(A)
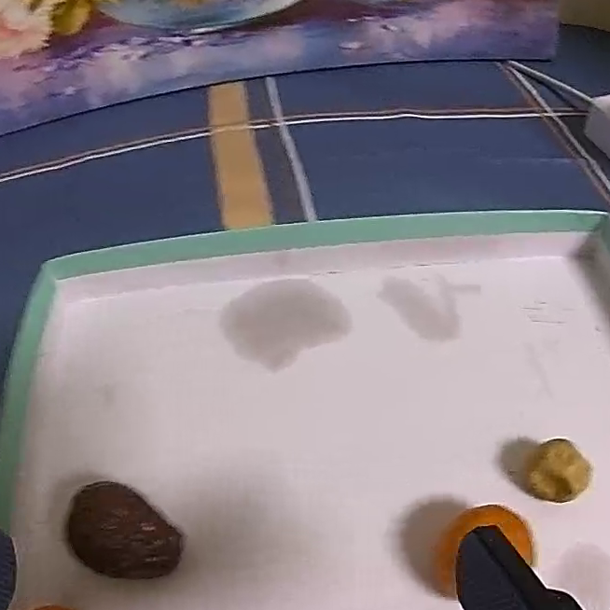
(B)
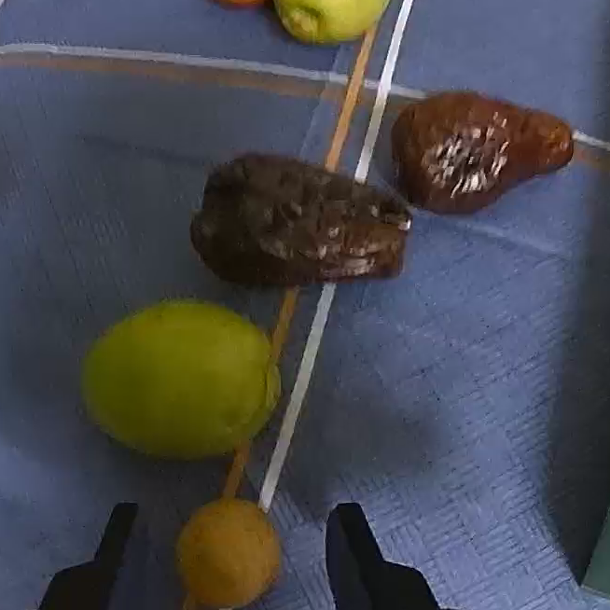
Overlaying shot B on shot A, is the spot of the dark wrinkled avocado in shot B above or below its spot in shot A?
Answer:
above
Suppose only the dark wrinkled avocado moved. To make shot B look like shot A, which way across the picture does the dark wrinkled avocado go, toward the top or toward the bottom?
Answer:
toward the bottom
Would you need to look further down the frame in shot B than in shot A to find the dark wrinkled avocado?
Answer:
no
